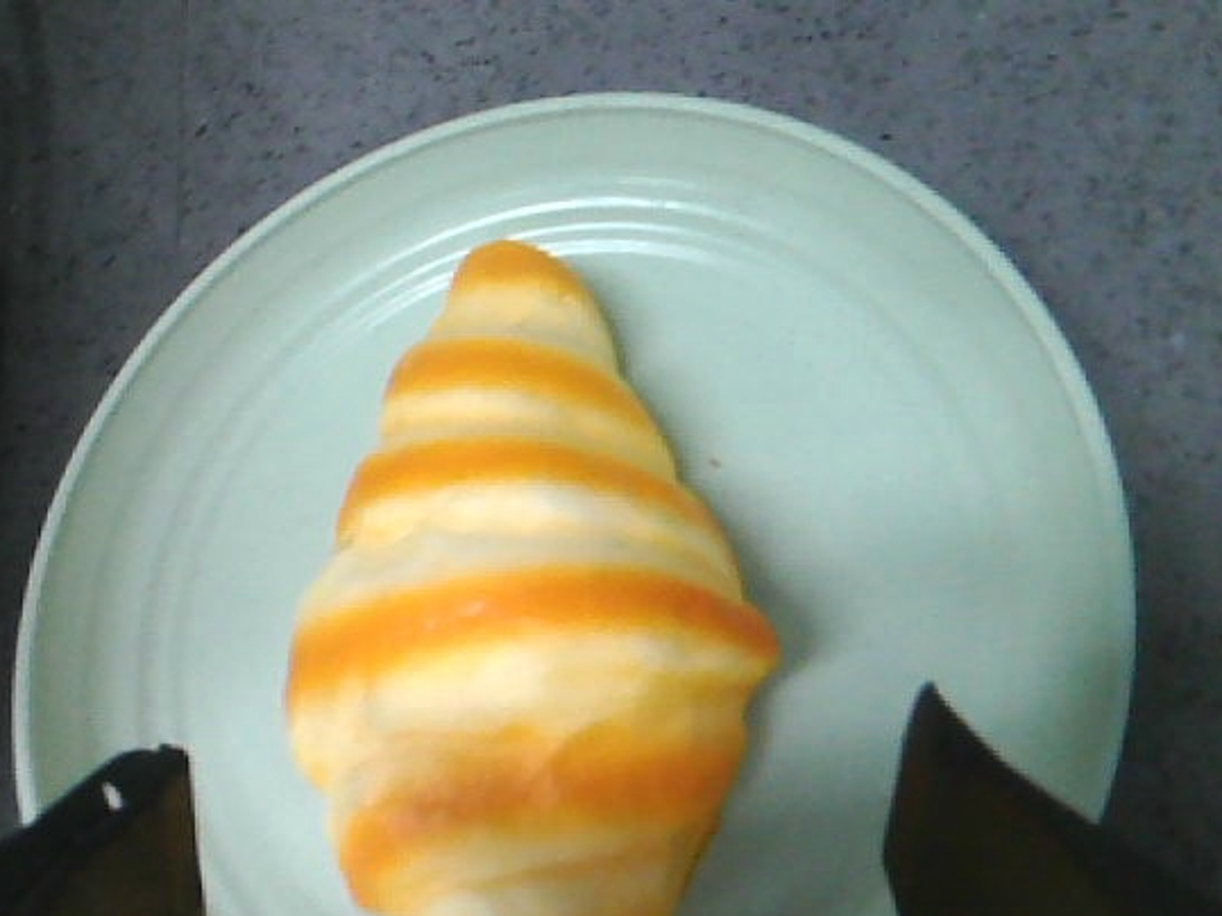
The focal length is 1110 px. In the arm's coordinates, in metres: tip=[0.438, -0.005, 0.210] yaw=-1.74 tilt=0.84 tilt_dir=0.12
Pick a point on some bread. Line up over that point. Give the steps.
Bread: pixel (533, 651)
Going straight down, the gripper lands at: (658, 887)
Gap right in the image ≈ -0.011 m
Gap up in the image ≈ 0.031 m
Image right, in the arm's axes = (cos(yaw), sin(yaw)) = (cos(-1.74), sin(-1.74)) = (-0.168, -0.986)
Image up, in the arm's axes = (-sin(yaw), cos(yaw)) = (0.986, -0.168)
Move = gap right × image right + gap up × image up = -0.011 × (-0.168, -0.986) + 0.031 × (0.986, -0.168) = (0.032, 0.006) m
Target = tip + move = (0.438, -0.005) + (0.032, 0.006) = (0.470, 0.001) m
Distance to move = √(0.032² + 0.006²) = 0.033 m
Lined up before moving (within 0.02 m)? 0.033 ≥ 0.02, so no
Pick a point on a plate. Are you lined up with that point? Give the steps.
Plate: pixel (867, 391)
Going straight down, the gripper lands at: (658, 887)
Gap right in the image ≈ 0.041 m
Gap up in the image ≈ 0.088 m
Image right, in the arm's axes = (cos(yaw), sin(yaw)) = (cos(-1.74), sin(-1.74)) = (-0.168, -0.986)
Image up, in the arm's axes = (-sin(yaw), cos(yaw)) = (0.986, -0.168)
Move = gap right × image right + gap up × image up = 0.041 × (-0.168, -0.986) + 0.088 × (0.986, -0.168) = (0.080, -0.055) m
Target = tip + move = (0.438, -0.005) + (0.080, -0.055) = (0.518, -0.060) m
Distance to move = √(0.080² + (-0.055)²) = 0.097 m
Lined up (within 0.02 m)? 0.097 ≥ 0.02, so no
